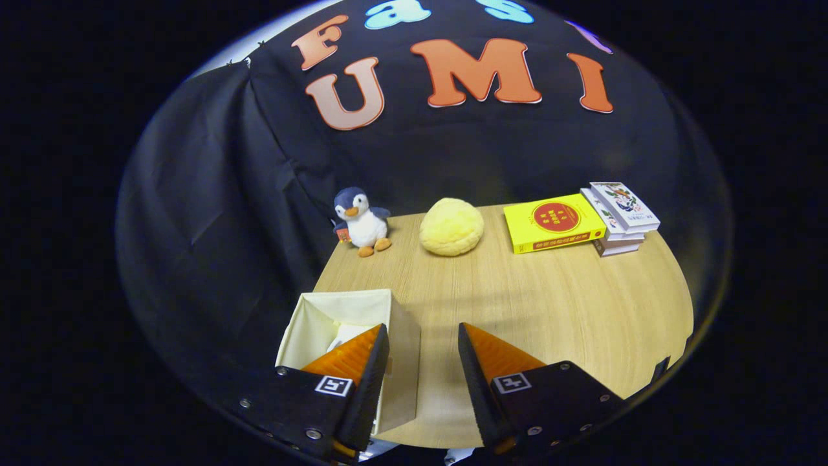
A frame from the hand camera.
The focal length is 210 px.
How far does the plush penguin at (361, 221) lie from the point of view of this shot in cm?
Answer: around 59.4 cm
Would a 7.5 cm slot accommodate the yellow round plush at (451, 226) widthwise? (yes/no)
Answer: no
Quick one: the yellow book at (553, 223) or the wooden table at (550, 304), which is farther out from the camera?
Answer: the yellow book
